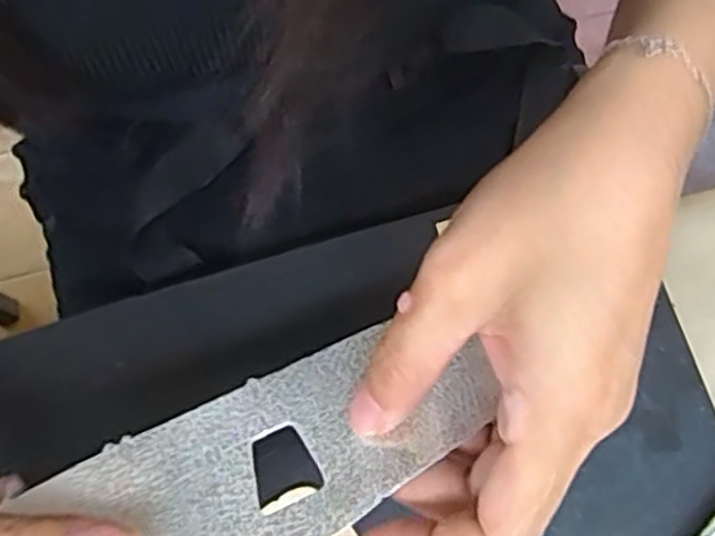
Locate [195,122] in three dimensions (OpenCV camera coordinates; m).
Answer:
(-0.070, -0.067, 0.375)

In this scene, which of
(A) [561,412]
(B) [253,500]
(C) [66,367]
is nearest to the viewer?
(A) [561,412]

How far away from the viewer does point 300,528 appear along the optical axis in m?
0.22

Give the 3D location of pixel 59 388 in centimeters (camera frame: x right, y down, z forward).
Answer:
(-11.8, 4.8, 36.0)

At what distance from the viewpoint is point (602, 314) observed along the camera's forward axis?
179 mm

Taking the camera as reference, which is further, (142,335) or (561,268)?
(142,335)

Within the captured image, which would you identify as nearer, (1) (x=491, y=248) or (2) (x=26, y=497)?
(1) (x=491, y=248)

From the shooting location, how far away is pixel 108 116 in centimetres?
39.3

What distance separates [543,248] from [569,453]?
0.160 feet

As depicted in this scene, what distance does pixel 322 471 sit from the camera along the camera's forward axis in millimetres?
230

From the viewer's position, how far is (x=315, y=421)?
0.781 ft

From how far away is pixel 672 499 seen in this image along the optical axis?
0.29m

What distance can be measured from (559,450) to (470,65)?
0.26 metres

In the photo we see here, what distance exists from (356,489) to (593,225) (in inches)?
3.93

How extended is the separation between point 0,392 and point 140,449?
0.14 m

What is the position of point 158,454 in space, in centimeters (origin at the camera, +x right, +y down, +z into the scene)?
(-5.2, 5.2, 24.1)

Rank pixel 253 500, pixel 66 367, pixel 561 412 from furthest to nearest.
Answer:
pixel 66 367, pixel 253 500, pixel 561 412

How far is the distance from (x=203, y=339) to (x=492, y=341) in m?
0.19

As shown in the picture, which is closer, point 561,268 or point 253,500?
point 561,268

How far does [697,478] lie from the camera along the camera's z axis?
288mm

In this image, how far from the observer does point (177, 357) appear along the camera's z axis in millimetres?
364

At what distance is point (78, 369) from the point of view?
14.26 inches
